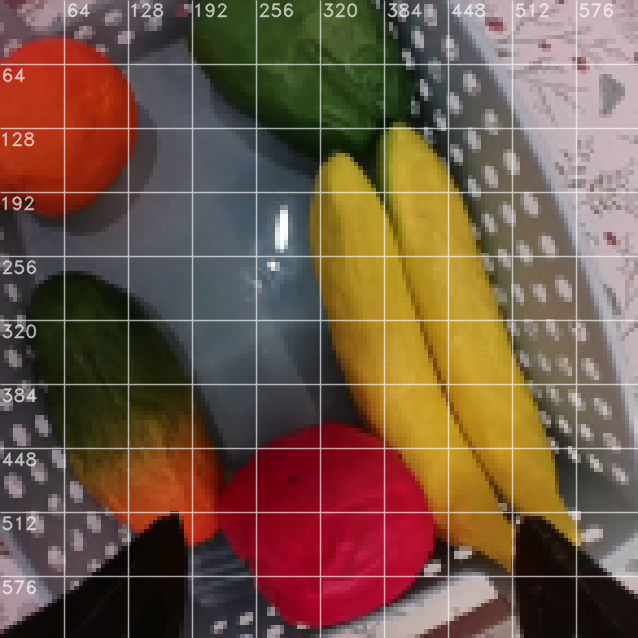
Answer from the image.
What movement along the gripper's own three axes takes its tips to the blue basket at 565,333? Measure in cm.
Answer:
right 7.6, up 1.8, forward 6.8
